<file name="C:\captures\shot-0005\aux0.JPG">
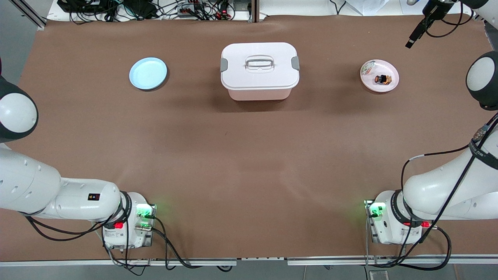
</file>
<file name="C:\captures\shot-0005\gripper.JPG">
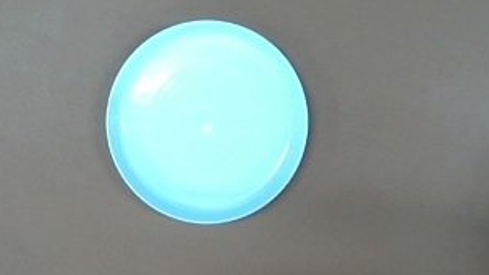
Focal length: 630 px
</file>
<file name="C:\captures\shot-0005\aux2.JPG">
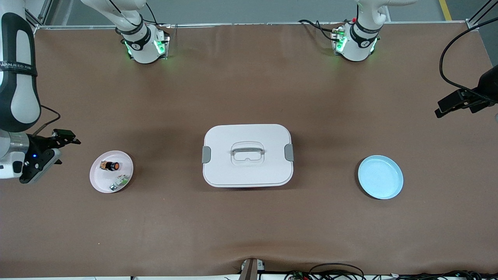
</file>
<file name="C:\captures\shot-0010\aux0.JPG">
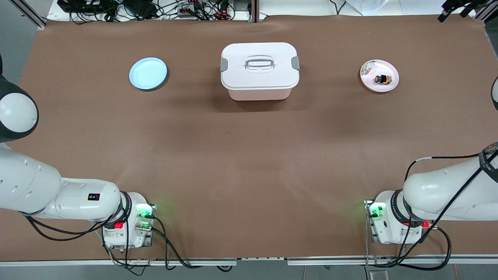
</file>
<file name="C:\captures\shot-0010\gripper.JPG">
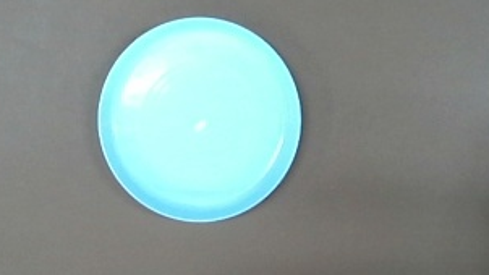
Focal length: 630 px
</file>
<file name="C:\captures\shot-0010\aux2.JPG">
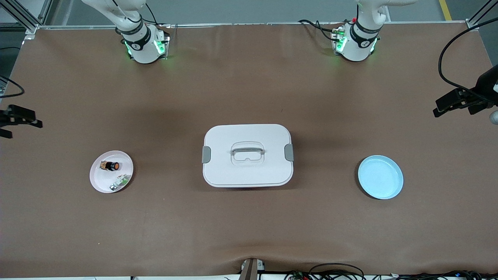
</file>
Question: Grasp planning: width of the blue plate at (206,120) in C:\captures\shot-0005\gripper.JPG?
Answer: Around 187 mm across.

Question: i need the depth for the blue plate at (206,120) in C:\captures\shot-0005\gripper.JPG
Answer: Its depth is about 590 mm.

